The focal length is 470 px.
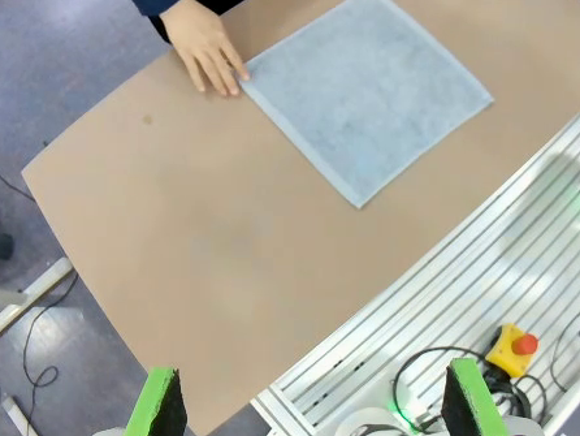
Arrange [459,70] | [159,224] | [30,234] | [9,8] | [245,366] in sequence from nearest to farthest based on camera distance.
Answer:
[245,366] < [159,224] < [459,70] < [30,234] < [9,8]

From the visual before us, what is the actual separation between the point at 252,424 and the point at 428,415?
89.1cm

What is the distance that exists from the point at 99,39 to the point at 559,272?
2016 mm

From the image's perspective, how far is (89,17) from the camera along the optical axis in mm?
1982

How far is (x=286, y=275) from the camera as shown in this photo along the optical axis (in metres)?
0.748

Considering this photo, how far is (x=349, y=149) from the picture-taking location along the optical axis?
2.613 ft

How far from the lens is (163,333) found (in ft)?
2.404

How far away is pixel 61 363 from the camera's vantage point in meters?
1.594

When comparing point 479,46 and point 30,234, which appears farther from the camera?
point 30,234

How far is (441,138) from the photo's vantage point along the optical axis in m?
0.796

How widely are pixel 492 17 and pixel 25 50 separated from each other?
2.075 meters

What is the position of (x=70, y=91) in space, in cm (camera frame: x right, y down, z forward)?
(-96.5, -56.3, 188.3)

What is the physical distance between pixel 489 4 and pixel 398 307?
662 millimetres

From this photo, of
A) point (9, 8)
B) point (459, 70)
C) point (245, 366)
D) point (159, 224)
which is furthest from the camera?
point (9, 8)

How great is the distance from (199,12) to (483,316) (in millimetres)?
770

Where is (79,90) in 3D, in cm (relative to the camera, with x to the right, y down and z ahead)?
(-91.8, -56.4, 188.1)

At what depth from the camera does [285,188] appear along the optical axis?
0.784 m

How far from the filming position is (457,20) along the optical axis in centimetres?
86.1

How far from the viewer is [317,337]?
28.44 inches

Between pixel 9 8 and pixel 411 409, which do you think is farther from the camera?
pixel 9 8

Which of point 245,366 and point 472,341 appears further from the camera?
point 472,341

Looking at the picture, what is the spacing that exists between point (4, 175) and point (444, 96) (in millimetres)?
1820

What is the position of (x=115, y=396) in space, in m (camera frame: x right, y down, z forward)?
(-0.647, 0.641, 1.563)
